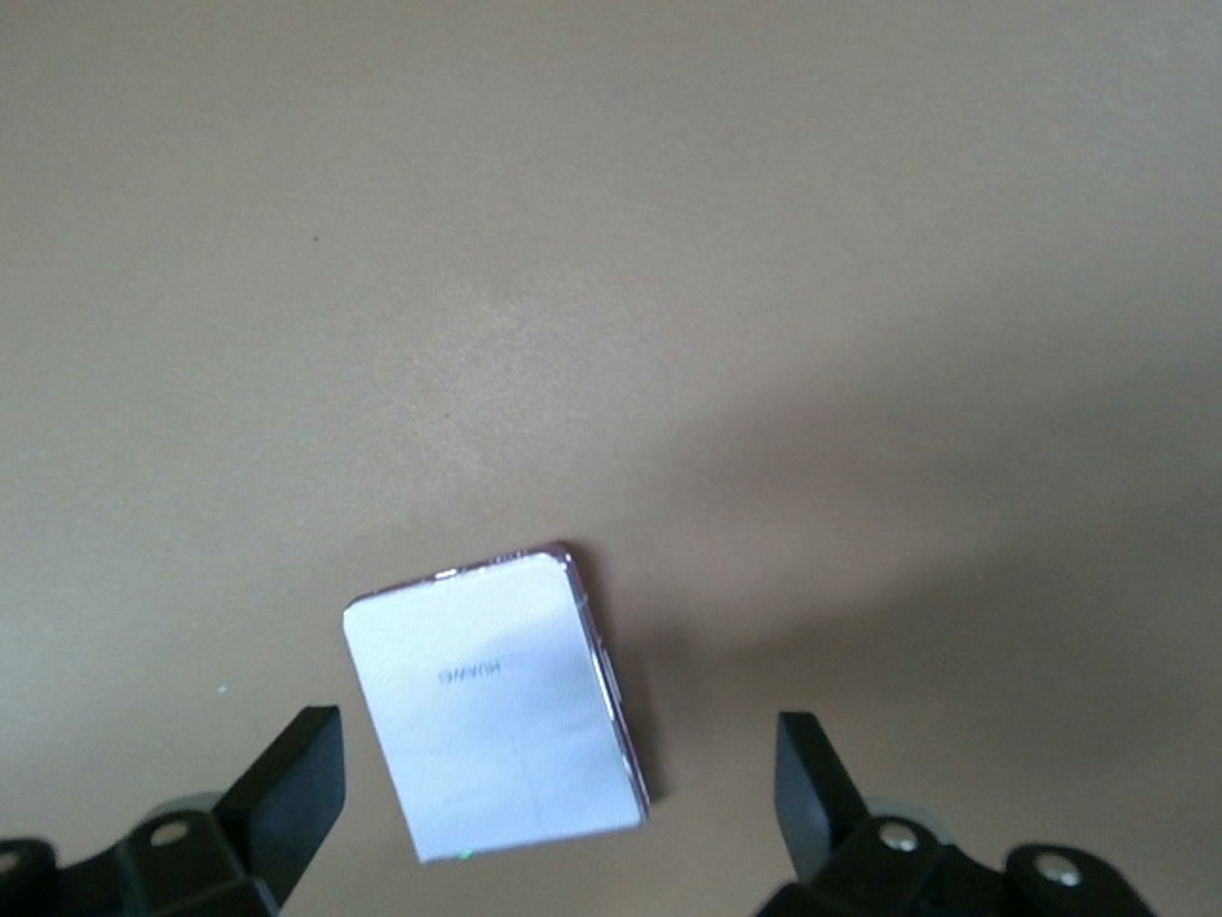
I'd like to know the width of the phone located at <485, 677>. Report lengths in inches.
Just about 2.9 in.
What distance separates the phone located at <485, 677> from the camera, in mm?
Close to 217 mm.
